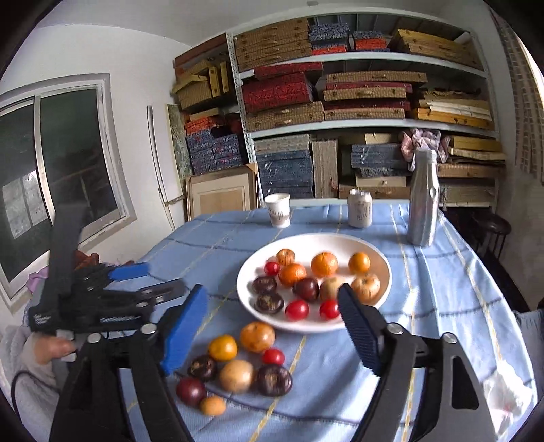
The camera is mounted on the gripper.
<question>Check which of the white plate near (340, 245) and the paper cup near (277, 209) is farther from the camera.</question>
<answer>the paper cup</answer>
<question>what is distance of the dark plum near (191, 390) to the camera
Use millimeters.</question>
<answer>roughly 168 millimeters</answer>
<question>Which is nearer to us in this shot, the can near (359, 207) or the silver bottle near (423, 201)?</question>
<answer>the silver bottle</answer>
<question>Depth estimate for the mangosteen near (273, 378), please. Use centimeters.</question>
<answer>roughly 18.8 centimeters</answer>
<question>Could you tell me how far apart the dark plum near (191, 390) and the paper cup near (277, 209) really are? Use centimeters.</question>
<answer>roughly 48.5 centimeters</answer>
